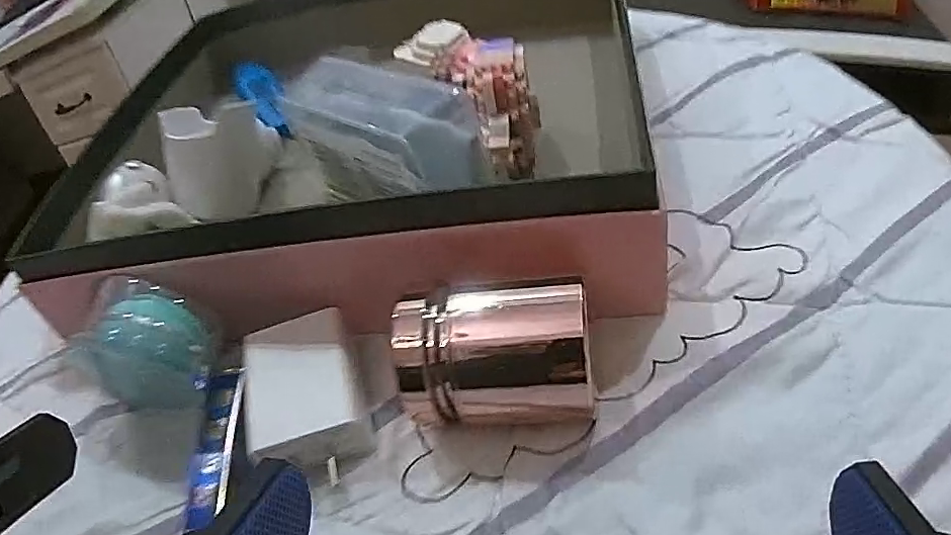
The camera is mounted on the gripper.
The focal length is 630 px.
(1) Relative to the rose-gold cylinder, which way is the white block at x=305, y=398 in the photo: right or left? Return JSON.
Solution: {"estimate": "left"}
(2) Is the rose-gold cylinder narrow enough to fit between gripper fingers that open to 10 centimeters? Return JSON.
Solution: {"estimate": true}
